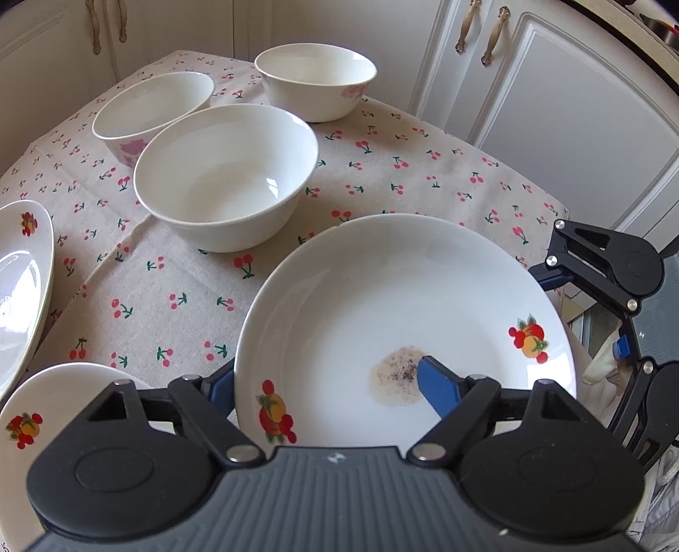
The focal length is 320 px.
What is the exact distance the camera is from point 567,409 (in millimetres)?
70

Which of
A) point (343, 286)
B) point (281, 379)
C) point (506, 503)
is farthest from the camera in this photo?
point (343, 286)

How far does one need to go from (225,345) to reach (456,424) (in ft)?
0.418

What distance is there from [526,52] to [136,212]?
0.651 m

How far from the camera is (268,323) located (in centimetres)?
13.7

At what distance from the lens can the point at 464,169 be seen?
25.8cm

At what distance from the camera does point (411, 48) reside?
1.673ft

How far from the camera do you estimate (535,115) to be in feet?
1.543

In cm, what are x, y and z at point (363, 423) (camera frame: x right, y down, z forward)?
(1.3, 6.5, 13.9)

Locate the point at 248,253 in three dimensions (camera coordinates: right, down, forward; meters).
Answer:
(-0.054, -0.020, 0.190)

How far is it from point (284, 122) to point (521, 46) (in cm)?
53.8

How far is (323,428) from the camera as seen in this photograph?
0.136m

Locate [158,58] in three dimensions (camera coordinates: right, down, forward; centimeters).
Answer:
(-40.9, -52.1, 49.9)

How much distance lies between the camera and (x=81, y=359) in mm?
142

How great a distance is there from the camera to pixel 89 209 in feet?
0.631

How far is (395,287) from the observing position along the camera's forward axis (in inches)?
6.62

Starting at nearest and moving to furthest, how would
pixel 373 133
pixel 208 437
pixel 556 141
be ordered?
pixel 208 437, pixel 373 133, pixel 556 141

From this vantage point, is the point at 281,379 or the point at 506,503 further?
the point at 281,379

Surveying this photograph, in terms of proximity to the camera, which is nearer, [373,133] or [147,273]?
[147,273]

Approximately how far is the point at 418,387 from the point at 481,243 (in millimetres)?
87

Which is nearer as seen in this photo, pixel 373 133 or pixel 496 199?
pixel 496 199

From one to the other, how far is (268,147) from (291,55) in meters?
0.147

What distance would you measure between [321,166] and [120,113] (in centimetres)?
19.0
